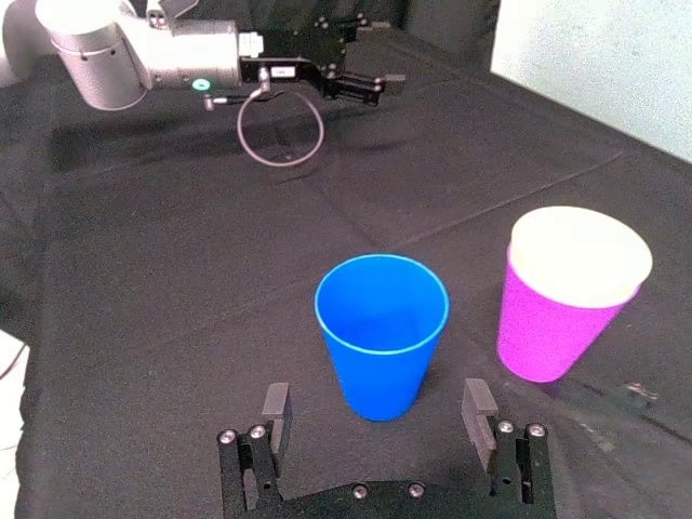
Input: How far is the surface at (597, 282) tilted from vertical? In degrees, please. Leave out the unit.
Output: 82
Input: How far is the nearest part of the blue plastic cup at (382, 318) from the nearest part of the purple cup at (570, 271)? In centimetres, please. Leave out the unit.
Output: 3.7
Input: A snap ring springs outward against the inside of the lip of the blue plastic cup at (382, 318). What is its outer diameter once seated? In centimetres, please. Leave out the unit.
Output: 6.0
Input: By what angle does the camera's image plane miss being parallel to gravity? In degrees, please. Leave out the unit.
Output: 43
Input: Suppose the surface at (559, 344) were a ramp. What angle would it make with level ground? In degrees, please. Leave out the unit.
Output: 82
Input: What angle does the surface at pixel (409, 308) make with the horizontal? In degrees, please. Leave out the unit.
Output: 84
